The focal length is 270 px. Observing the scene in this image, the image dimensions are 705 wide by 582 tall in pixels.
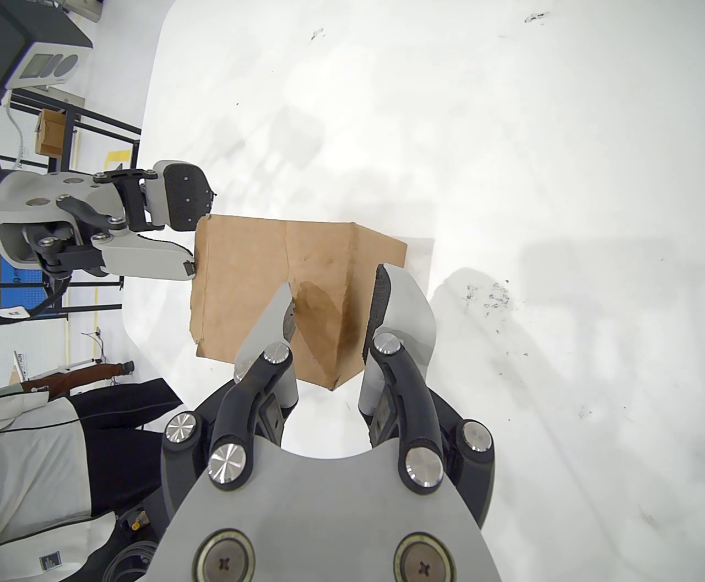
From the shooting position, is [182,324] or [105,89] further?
[105,89]

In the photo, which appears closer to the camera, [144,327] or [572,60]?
[572,60]

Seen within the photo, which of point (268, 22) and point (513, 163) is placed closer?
point (513, 163)

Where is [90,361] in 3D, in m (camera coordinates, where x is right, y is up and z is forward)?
(-2.621, -0.810, 2.746)

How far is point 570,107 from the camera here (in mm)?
127

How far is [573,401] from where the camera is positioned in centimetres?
13.1

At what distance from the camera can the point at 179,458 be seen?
0.212 ft

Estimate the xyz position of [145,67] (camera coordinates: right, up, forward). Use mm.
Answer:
(-1511, 1760, 1973)

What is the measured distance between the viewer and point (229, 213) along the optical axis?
304 millimetres

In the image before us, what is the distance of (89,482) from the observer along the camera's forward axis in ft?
2.03

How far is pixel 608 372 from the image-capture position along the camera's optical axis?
0.400 feet

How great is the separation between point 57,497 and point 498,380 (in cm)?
97.2

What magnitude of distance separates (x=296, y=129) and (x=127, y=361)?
9.280 ft

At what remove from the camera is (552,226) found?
135mm

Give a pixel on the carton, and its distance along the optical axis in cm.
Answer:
(248, 259), 13.4 cm

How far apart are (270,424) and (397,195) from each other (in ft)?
0.54

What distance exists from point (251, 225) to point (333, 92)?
0.543 ft

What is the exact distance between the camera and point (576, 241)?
0.424 ft
